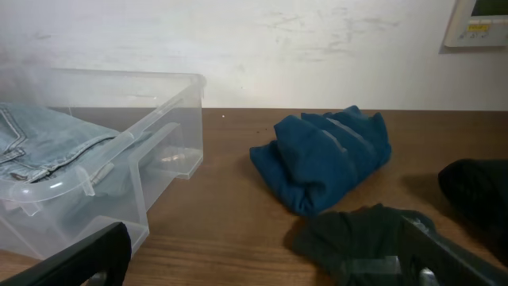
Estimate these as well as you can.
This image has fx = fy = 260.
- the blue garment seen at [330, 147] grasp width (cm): 11.2
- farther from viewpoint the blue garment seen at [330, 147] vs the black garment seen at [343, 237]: blue garment
